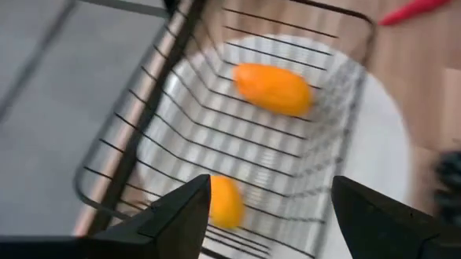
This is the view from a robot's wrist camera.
Am I, at my fingertips, closer than 80 mm to the lemon seen at (226, 204)?
1. Yes
2. No
2
